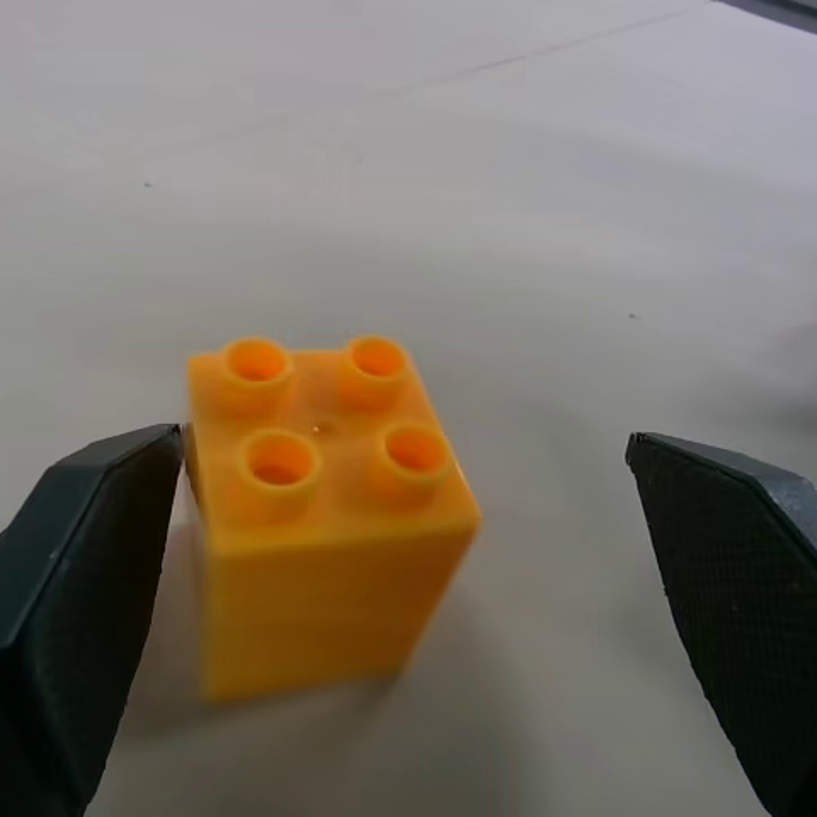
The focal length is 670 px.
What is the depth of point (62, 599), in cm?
6.1
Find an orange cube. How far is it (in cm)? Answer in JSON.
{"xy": [331, 513], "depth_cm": 8.3}
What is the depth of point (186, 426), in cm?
9.6
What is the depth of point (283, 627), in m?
0.09
